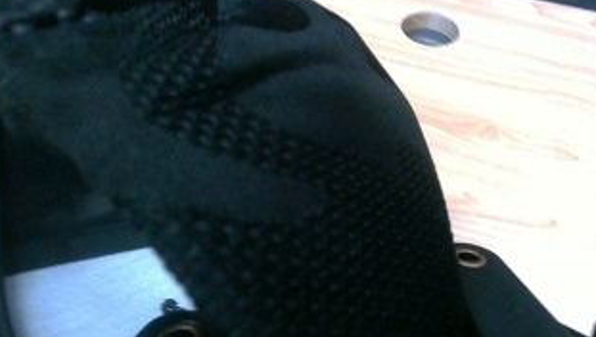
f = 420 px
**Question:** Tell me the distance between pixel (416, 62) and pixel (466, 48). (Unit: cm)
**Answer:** I'd say 4.9 centimeters.

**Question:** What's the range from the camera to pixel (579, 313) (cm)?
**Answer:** Roughly 20.3 centimeters.

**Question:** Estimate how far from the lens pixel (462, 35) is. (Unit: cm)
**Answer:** Around 34.9 centimeters.

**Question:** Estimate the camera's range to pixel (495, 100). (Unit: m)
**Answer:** Its depth is about 0.300 meters.

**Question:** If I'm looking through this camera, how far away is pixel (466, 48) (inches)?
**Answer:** Roughly 13.3 inches from the viewpoint.

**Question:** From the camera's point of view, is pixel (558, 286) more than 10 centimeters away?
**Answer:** yes

